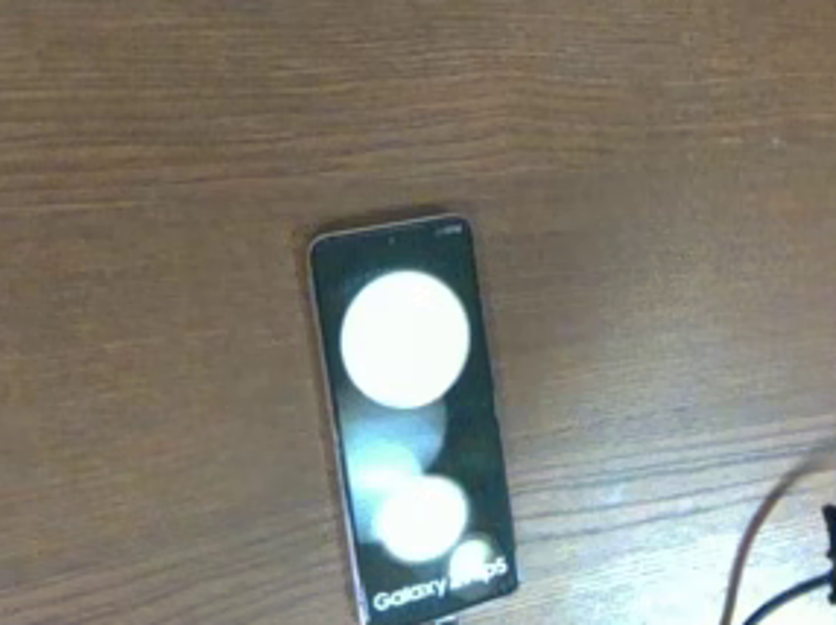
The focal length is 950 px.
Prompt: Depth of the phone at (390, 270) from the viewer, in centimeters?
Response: 39.1

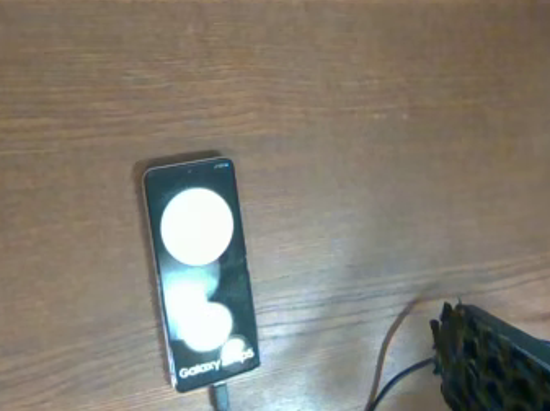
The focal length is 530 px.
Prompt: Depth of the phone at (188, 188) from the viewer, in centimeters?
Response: 39.0

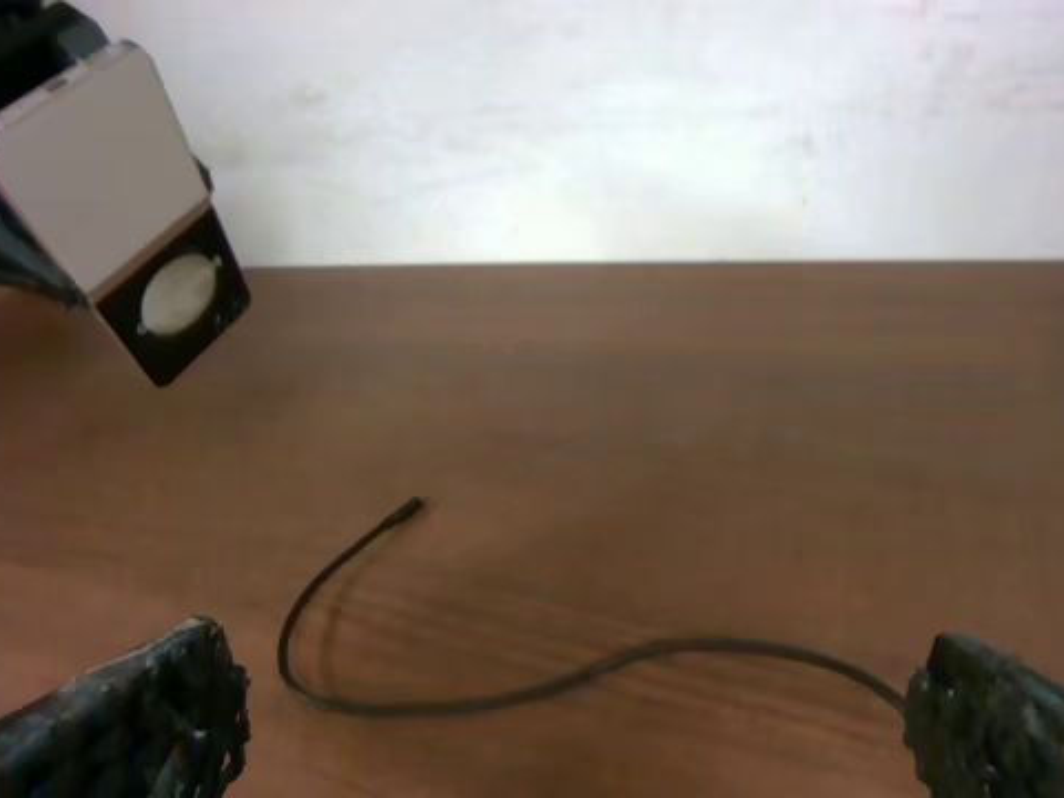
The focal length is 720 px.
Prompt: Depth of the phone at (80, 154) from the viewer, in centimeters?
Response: 26.3

